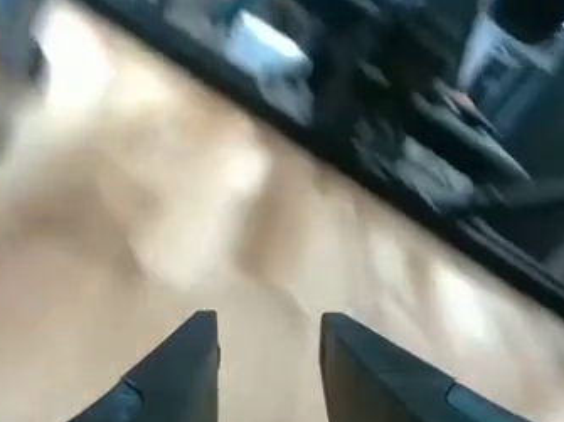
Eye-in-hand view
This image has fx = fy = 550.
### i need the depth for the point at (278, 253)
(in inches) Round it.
Roughly 12 inches.

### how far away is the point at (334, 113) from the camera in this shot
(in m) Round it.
About 0.54 meters.

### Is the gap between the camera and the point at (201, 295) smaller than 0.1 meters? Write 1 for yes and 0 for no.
0

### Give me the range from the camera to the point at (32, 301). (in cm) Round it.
Approximately 17 centimeters.

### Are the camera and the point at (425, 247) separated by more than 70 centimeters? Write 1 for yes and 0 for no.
0

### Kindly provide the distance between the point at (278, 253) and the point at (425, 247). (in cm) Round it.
Somewhere around 23 centimeters.

